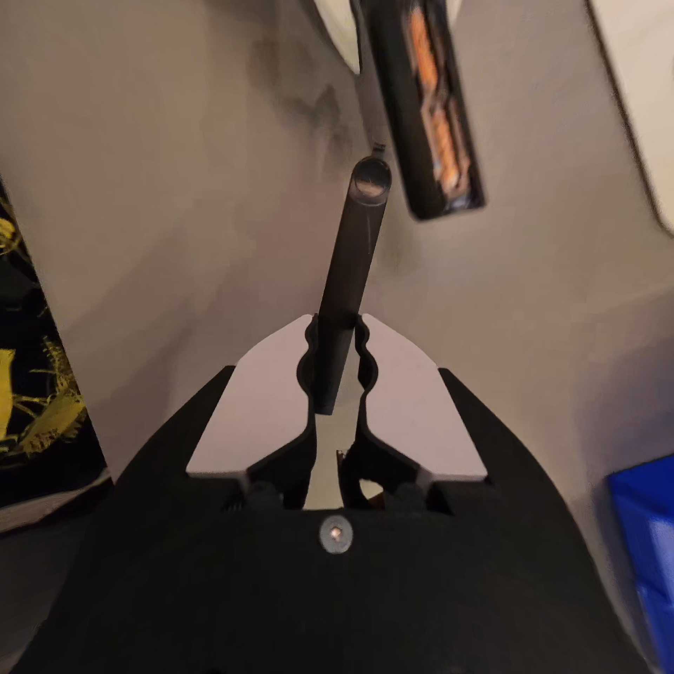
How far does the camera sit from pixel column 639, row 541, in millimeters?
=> 194
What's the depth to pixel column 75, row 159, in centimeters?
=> 21
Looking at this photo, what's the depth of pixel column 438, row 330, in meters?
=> 0.22
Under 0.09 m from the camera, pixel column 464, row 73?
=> No
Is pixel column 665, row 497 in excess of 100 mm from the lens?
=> Yes
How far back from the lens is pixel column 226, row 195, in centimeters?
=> 22
